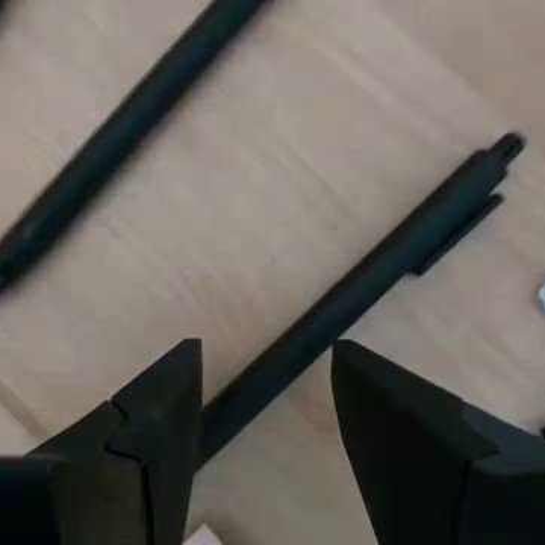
- fingertips to the black pen at (x=368, y=288), forward component along the gripper's pointing direction only?
- 0.7 inches
- In the wrist view, how should the gripper be shifted to sit in line with the black pen at (x=368, y=288)?
- Right 1.0 inches, up 0.4 inches
